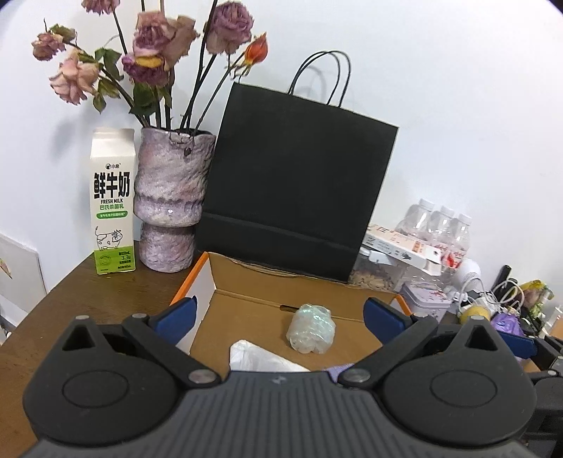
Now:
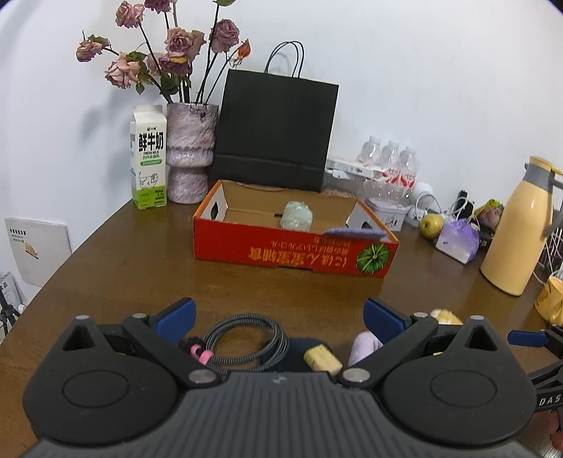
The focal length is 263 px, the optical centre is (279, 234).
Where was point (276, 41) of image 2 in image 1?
[310, 49]
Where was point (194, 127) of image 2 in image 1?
[174, 169]
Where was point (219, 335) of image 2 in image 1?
out of view
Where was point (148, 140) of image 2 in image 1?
[107, 183]
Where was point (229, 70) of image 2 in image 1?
[234, 85]
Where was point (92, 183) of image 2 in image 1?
[62, 213]
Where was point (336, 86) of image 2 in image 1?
[395, 129]
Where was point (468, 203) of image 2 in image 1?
[512, 282]
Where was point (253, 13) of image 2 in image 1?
[281, 8]
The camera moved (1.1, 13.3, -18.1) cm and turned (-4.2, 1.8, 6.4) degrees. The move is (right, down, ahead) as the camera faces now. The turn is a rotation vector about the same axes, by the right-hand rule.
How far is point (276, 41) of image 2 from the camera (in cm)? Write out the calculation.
In image 1: (310, 49)
Lens distortion: too large to triangulate
Depth by eye ≈ 54.8 cm
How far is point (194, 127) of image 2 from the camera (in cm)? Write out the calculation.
In image 1: (174, 169)
Lens distortion: too large to triangulate
Depth by eye ≈ 52.1 cm
